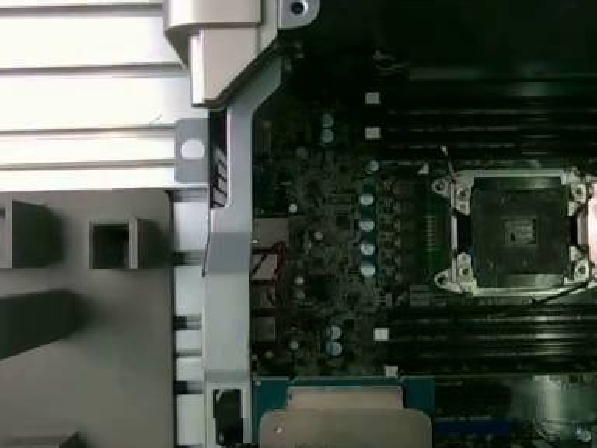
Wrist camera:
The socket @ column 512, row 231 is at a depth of 36.4 cm.
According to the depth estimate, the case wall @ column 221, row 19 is 22.0 cm from the camera.
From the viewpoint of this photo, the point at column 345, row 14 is 24.3 cm away.
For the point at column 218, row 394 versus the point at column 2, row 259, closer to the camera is the point at column 218, row 394.
